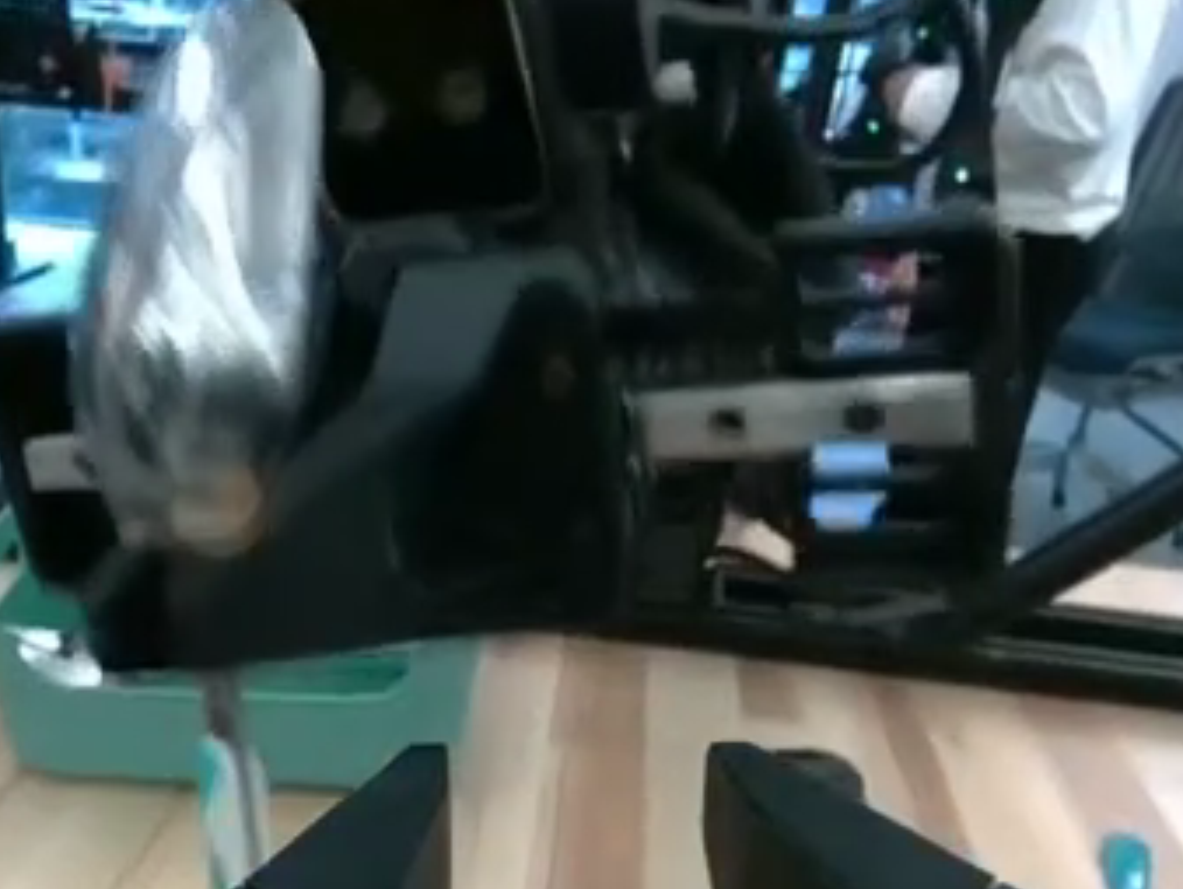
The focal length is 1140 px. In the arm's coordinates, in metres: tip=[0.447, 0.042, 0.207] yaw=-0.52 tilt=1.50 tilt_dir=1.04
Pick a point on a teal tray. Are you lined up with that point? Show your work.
Teal tray: at (344, 708)
Spot straight below the gripper: below the image
Offset right in the image: about -0.047 m
Offset up in the image: about 0.275 m
Image right, in the arm's axes = (cos(yaw), sin(yaw)) = (cos(-0.52), sin(-0.52)) = (0.868, -0.497)
Image up, in the arm's axes = (-sin(yaw), cos(yaw)) = (0.497, 0.868)
Move = offset right * image right + offset up * image up = -0.047 * (0.868, -0.497) + 0.275 * (0.497, 0.868) = (0.096, 0.262) m
Target = tip + move = (0.447, 0.042) + (0.096, 0.262) = (0.543, 0.304) m
Length of the move = sqrt(0.096^2 + 0.262^2) = 0.279 m
Lined up (within 0.02 m)? 0.279 >= 0.02, so no
